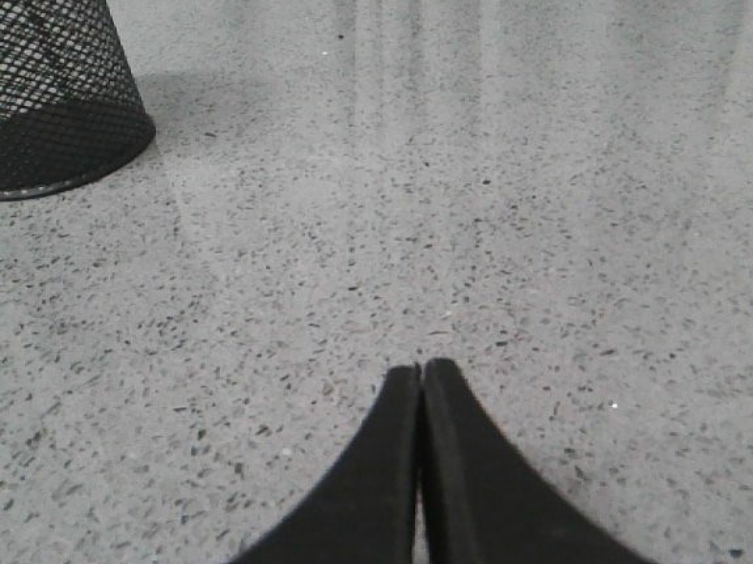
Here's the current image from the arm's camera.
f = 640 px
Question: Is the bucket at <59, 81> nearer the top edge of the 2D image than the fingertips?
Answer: Yes.

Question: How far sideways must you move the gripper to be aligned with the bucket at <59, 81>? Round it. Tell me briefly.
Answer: 0.14 m left to line up with the bucket at <59, 81>.

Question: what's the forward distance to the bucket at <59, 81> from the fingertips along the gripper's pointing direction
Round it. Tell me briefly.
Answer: Approximately 0.16 m.

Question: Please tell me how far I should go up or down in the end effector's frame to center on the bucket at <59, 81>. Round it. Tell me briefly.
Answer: That's 0.04 m up, gripper frame.

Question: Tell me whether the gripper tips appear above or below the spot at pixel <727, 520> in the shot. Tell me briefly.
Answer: The gripper tips appear above the spot at pixel <727, 520> in the shot.

